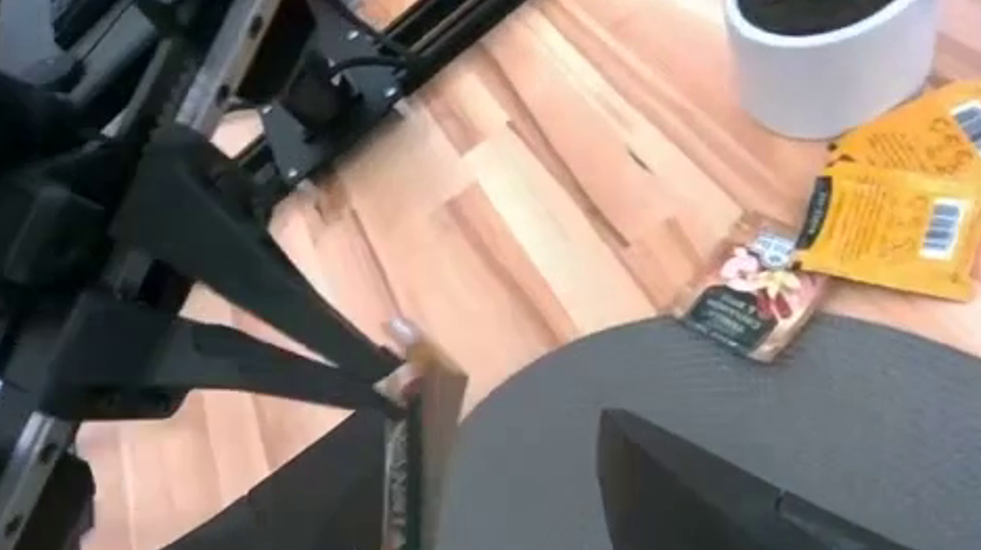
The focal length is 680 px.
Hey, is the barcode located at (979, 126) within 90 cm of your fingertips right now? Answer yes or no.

yes

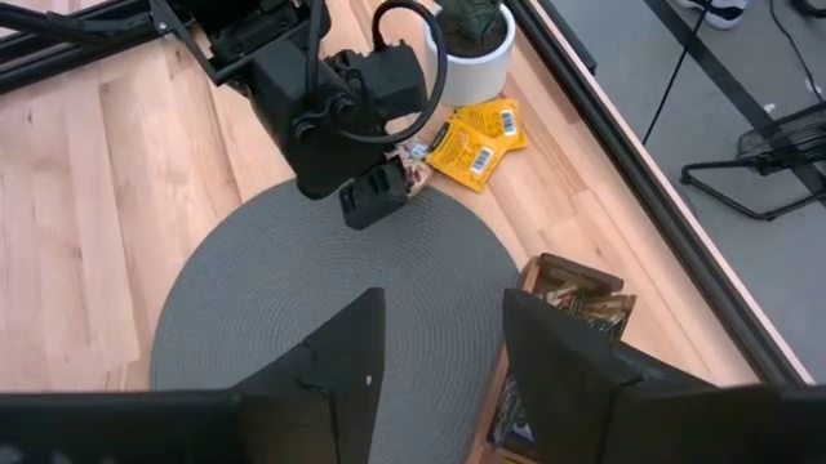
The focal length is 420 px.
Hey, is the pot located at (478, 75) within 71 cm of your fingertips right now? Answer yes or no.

yes

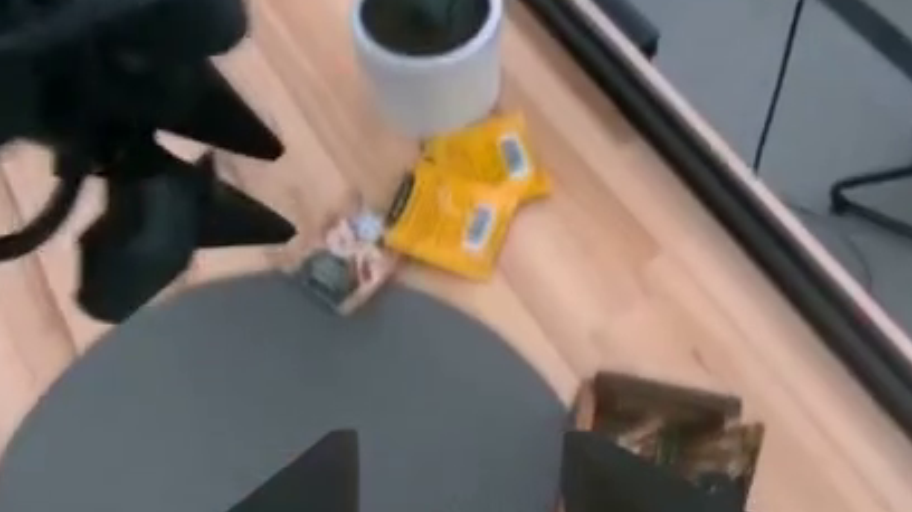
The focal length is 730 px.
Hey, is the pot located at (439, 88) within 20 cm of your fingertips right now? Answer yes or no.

no

